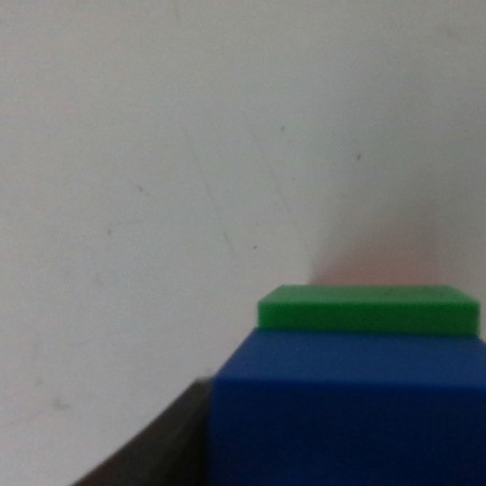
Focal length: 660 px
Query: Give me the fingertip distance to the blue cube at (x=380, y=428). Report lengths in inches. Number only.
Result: 1
